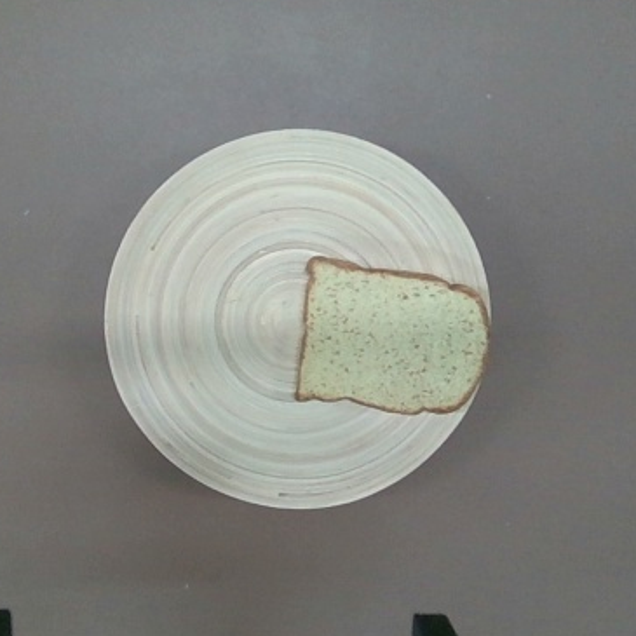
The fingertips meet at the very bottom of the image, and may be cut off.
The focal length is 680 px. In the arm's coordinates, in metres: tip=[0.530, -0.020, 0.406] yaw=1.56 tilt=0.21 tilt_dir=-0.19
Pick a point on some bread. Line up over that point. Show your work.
Bread: at (394, 338)
Where the gripper would land: (262, 305)
Gap right in the image ≈ 0.101 m
Gap up in the image ≈ -0.021 m
Image right, in the arm's axes = (cos(yaw), sin(yaw)) = (cos(1.56), sin(1.56)) = (0.011, 1.000)
Image up, in the arm's axes = (-sin(yaw), cos(yaw)) = (-1.000, 0.011)
Move = gap right × image right + gap up × image up = 0.101 × (0.011, 1.000) + (-0.021) × (-1.000, 0.011) = (0.022, 0.101) m
New position = tip + move = (0.530, -0.020) + (0.022, 0.101) = (0.552, 0.081) m
Length of the move = √(0.022² + 0.101²) = 0.103 m
Lined up before moving (within 0.02 m)? 0.103 ≥ 0.02, so no
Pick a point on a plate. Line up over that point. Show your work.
Plate: at (208, 277)
Where the gripper would land: (262, 305)
Gap right in the image ≈ -0.043 m
Gap up in the image ≈ 0.024 m
Image right, in the arm's axes = (cos(yaw), sin(yaw)) = (cos(1.56), sin(1.56)) = (0.011, 1.000)
Image up, in the arm's axes = (-sin(yaw), cos(yaw)) = (-1.000, 0.011)
Move = gap right × image right + gap up × image up = -0.043 × (0.011, 1.000) + 0.024 × (-1.000, 0.011) = (-0.024, -0.043) m
New position = tip + move = (0.530, -0.020) + (-0.024, -0.043) = (0.506, -0.063) m
Length of the move = √((-0.024)² + (-0.043)²) = 0.049 m
Lined up before moving (within 0.02 m)? 0.049 ≥ 0.02, so no
